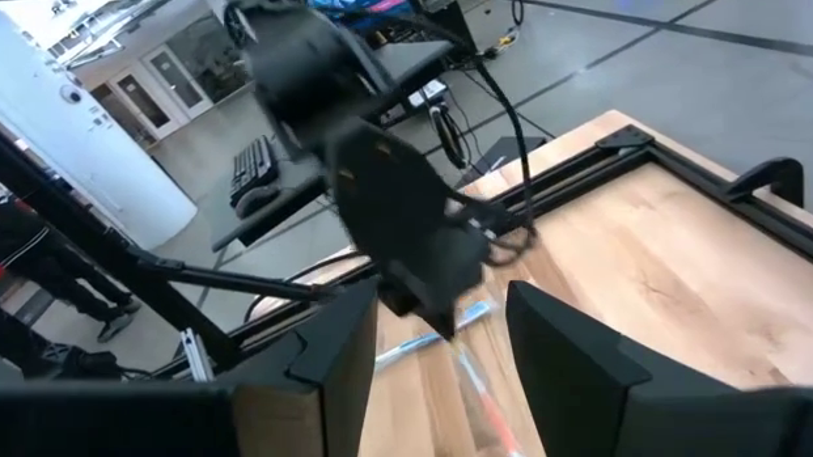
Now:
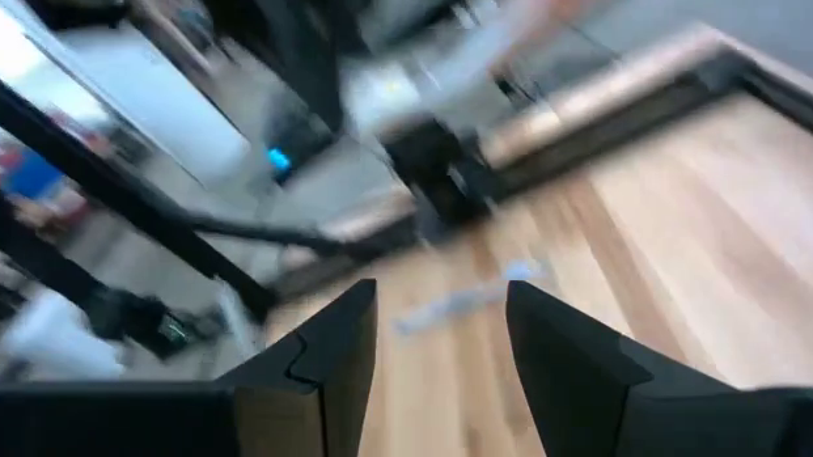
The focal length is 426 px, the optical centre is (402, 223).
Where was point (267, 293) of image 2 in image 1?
[233, 343]
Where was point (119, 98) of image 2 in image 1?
[64, 161]
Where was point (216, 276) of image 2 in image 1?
[185, 326]
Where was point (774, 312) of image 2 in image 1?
[685, 329]
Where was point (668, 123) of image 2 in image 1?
[595, 185]
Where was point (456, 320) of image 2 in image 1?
[423, 356]
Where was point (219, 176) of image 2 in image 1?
[165, 242]
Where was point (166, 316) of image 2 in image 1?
[119, 372]
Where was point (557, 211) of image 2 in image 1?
[509, 258]
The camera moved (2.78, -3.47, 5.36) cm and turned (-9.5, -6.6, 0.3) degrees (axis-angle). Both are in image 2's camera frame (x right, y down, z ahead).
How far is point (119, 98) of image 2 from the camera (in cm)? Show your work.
Same point in image 1: (64, 161)
Lens distortion: small
With the camera's turn undone = (64, 161) rotated by (9.5, 6.6, -0.3) degrees = (127, 96)
Disparity in x = 127 - 119 = 8 px, too small to triangulate
Estimated depth ~ 359.2 cm
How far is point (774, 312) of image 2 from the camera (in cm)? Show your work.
Same point in image 1: (685, 329)
Lens distortion: small
With the camera's turn undone = (685, 329) rotated by (9.5, 6.6, -0.3) degrees = (753, 261)
Disparity in y = 261 - 312 = -51 px
Pixels from centre = 261 - 223 = 38 px
Depth = (focal length * move down - pixels from centre * move ahead) / disparity = (426 * (-3.47) - 38 * 5.36) / (-51) = (-1478.22 - 203.68) / (-51) = -1681.9 / (-51) = 33.0 cm
